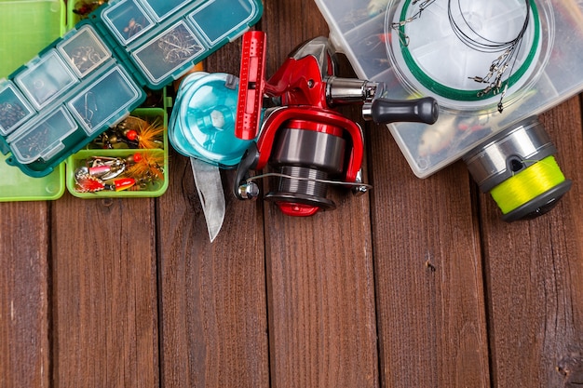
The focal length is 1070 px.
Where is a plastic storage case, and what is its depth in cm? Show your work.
Pixel: (124, 153)
Edge pixels: (67, 189), (167, 140)
Size in pixels = sqrt((167 - 67)**2 + (189 - 140)**2) = 111 px
Actual size ~ 7.0 cm
Distance = focal length * actual size / size in pixels = 1070 * 7.0 / 111 = 67.5 cm
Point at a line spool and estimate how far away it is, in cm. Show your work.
Pixel: (519, 170)
Edge pixels: (494, 135), (547, 211)
Size in pixels = sqrt((547 - 494)**2 + (211 - 135)**2) = 93 px
Actual size ~ 5.6 cm
Distance = focal length * actual size / size in pixels = 1070 * 5.6 / 93 = 64.4 cm
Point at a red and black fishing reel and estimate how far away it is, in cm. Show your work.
Pixel: (308, 126)
Edge pixels: (237, 168), (431, 98)
Size in pixels = sqrt((431 - 237)**2 + (168 - 98)**2) = 206 px
Actual size ~ 12.5 cm
Distance = focal length * actual size / size in pixels = 1070 * 12.5 / 206 = 64.9 cm
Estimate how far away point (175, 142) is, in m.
0.669
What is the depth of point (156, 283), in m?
0.685
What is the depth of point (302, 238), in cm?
68.6
